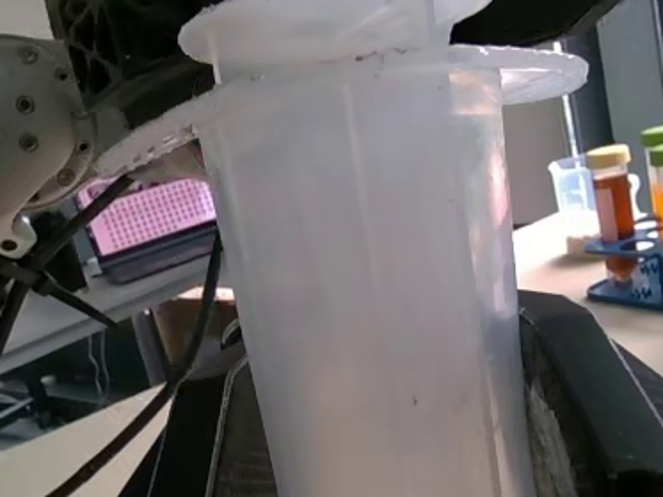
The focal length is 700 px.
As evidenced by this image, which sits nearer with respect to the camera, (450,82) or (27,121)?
(450,82)

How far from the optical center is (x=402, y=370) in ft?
0.244

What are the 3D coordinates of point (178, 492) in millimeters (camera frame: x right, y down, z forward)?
(-15, 24, 66)

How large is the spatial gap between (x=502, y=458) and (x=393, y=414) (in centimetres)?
1.5

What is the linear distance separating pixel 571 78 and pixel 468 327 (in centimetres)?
3.7

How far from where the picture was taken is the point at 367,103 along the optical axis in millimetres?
71

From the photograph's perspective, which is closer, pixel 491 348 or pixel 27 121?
pixel 491 348

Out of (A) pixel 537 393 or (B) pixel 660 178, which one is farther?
(B) pixel 660 178

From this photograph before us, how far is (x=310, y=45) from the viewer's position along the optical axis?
72 mm

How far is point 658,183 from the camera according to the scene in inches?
20.77

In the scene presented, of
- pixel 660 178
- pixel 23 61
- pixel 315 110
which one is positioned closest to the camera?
pixel 315 110

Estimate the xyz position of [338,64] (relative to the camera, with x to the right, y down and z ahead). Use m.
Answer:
(0.001, -0.018, 0.070)

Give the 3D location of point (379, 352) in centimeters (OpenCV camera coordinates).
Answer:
(0.5, 1.1, 7.4)

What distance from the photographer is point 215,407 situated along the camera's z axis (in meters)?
0.079

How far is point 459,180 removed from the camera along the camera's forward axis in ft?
0.244

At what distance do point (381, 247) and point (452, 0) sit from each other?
0.026m

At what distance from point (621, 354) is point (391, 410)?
0.026m

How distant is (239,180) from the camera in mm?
77

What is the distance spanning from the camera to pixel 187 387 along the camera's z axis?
3.28 inches

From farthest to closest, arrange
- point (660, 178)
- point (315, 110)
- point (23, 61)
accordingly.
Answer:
point (660, 178) > point (23, 61) > point (315, 110)

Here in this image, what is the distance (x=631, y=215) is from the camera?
573 mm
